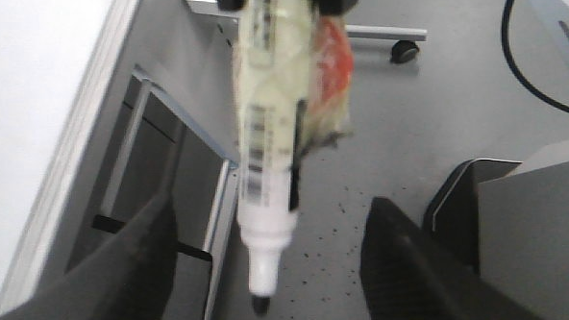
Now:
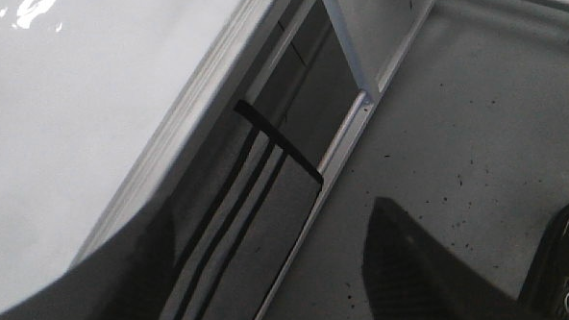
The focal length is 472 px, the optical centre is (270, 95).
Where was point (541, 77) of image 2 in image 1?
[378, 98]
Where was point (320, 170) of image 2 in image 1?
[206, 248]
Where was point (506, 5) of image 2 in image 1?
hidden
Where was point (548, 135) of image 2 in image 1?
[398, 146]
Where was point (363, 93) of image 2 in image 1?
[227, 161]
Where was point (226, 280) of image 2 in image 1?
out of view
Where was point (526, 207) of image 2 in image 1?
hidden
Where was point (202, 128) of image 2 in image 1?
[51, 264]
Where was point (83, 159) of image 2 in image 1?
out of view
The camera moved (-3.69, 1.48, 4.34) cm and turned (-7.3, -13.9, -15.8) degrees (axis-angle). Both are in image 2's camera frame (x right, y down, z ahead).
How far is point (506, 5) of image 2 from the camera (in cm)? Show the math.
Match in image 1: hidden, so can't triangulate
Estimated depth ≈ 112.8 cm
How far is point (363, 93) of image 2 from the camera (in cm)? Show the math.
Match in image 1: (227, 161)
Lens distortion: small
Corrected for the turn = (227, 161) rotated by (7.3, 13.9, 15.8) degrees = (333, 103)
Shift in x = 333 − 363 = -30 px
Pixels from centre = 333 − 270 = 63 px
Depth = (focal length × move right − pixels from centre × move ahead) ÷ shift = (472 × (-3.69) − 63 × 4.34) ÷ (-30) = (-1741.68 − 273.42) ÷ (-30) = -2015.1 ÷ (-30) = 67.2 cm
